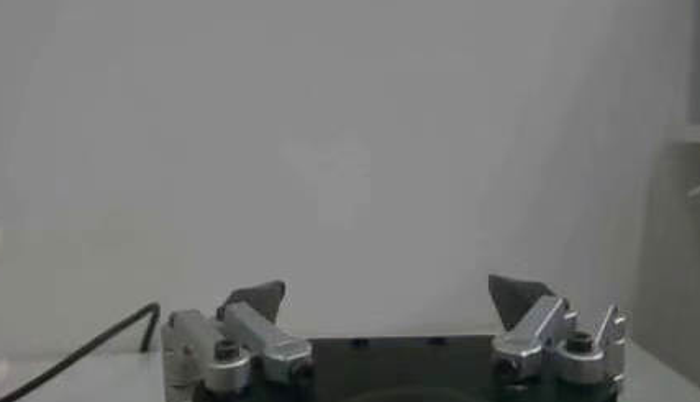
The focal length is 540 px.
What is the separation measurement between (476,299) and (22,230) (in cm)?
45.7

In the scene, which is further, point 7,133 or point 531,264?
point 531,264

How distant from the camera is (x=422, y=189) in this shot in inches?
21.91

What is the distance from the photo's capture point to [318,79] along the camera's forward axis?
20.84 inches

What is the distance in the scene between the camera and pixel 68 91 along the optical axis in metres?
0.51

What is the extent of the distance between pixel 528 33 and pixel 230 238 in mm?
373

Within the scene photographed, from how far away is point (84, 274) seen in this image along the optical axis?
1.760 ft

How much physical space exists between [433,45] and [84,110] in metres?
0.34

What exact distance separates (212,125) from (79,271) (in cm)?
19.0

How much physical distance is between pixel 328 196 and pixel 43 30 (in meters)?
0.31

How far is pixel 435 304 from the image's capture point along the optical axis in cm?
57.5

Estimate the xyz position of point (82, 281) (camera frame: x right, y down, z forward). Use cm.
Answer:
(-25.8, 7.7, 53.7)

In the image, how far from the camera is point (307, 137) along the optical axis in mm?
536

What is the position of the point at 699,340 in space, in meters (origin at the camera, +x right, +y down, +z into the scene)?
(0.410, 0.163, 0.617)

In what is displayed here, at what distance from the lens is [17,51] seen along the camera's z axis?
0.50 m

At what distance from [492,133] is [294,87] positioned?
0.21 meters

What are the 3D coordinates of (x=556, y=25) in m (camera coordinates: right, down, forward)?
(0.219, -0.186, 0.547)

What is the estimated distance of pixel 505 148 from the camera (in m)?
0.56

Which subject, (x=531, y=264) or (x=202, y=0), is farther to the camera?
(x=531, y=264)

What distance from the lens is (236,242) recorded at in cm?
54.5
